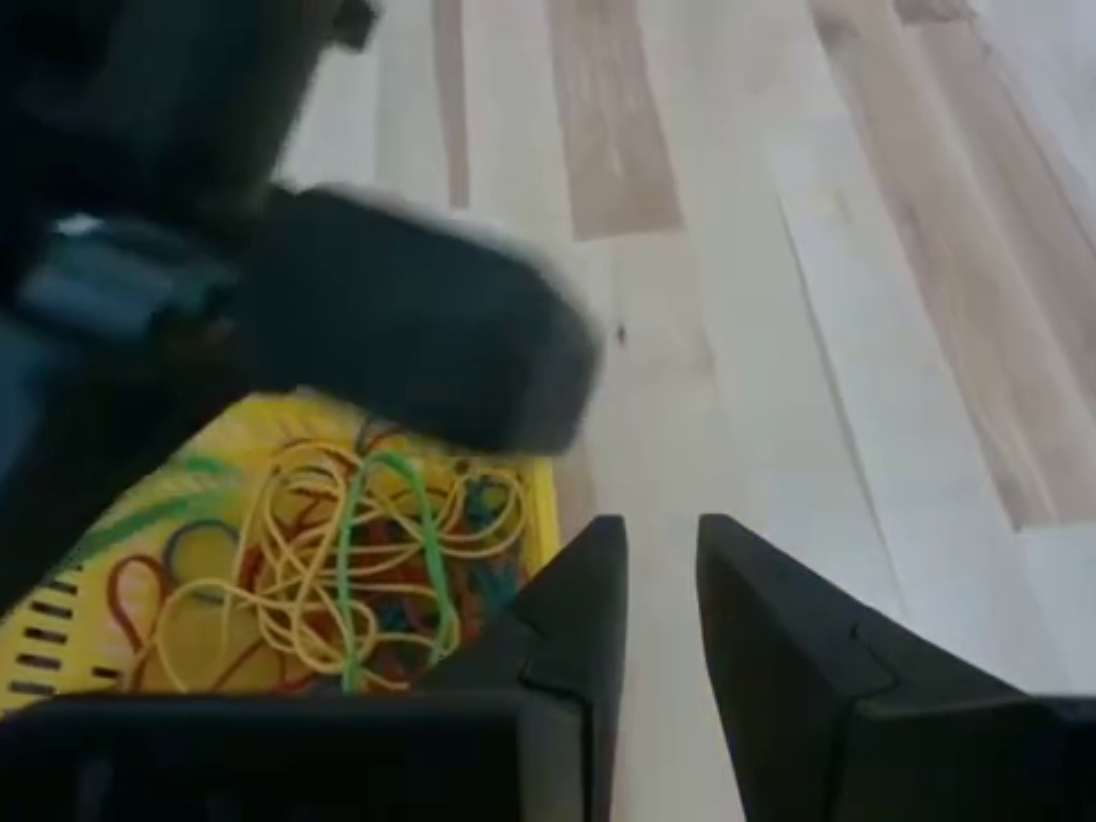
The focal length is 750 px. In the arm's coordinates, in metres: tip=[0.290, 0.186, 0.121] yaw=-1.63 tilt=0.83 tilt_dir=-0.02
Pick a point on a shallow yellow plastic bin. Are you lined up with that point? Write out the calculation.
Shallow yellow plastic bin: pixel (17, 672)
Where the gripper would land if lowered vertically: (643, 676)
Error right in the image ≈ -0.165 m
Error up in the image ≈ -0.007 m
Image right, in the arm's axes = (cos(yaw), sin(yaw)) = (cos(-1.63), sin(-1.63)) = (-0.059, -0.998)
Image up, in the arm's axes = (-sin(yaw), cos(yaw)) = (0.998, -0.059)
Move = error right × image right + error up × image up = -0.165 × (-0.059, -0.998) + (-0.007) × (0.998, -0.059) = (0.003, 0.165) m
Target = tip + move = (0.290, 0.186) + (0.003, 0.165) = (0.293, 0.351) m
Length of the move = √(0.003² + 0.165²) = 0.165 m
Lined up (within 0.02 m)? 0.165 ≥ 0.02, so no
